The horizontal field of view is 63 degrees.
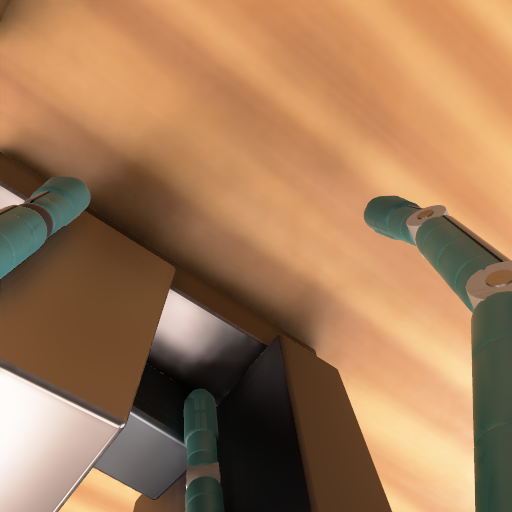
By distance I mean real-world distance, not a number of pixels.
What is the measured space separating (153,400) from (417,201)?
0.543ft

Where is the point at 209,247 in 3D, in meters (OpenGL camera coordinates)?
(-0.025, 0.005, -0.224)

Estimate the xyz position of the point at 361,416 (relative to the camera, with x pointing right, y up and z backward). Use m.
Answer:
(0.068, -0.104, -0.272)

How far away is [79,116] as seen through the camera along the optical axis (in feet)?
0.65

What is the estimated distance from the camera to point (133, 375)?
4.63 inches

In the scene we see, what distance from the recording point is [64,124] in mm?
198

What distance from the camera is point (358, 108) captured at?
20.2 cm

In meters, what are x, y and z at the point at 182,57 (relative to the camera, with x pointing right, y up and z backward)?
(-0.033, 0.090, -0.190)

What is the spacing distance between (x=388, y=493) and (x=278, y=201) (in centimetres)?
22.9

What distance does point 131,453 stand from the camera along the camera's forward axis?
0.619 ft

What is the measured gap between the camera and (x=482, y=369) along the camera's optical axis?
7.2 centimetres

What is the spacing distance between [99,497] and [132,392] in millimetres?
227

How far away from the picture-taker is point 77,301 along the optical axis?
12.8cm

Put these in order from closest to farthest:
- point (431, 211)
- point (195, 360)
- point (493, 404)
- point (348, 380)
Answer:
1. point (493, 404)
2. point (431, 211)
3. point (195, 360)
4. point (348, 380)

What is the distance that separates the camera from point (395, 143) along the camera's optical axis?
0.21m

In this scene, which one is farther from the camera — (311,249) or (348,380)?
(348,380)

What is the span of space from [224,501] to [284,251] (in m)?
0.12

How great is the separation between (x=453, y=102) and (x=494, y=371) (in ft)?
0.57

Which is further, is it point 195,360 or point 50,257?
point 195,360

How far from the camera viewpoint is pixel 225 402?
216 millimetres

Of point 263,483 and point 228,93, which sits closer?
point 263,483

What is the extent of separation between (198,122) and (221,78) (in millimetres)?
23

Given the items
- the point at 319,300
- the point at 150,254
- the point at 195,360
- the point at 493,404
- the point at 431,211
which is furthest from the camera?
the point at 319,300
